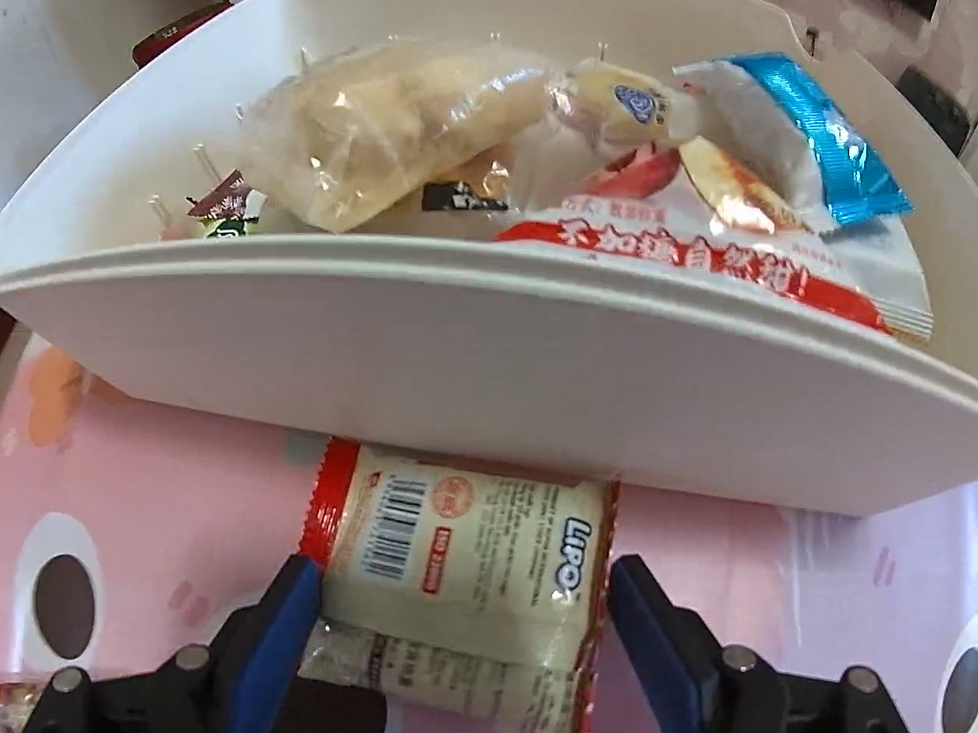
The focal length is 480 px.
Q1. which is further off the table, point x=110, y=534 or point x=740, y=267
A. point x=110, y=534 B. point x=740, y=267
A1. B

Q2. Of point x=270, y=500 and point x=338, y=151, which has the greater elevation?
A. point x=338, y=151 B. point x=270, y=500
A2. A

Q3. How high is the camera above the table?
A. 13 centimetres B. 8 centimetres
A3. A

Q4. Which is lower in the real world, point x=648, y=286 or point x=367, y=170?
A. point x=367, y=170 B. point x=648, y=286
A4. A

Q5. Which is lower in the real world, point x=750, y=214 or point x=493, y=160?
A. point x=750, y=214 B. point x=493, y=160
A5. B

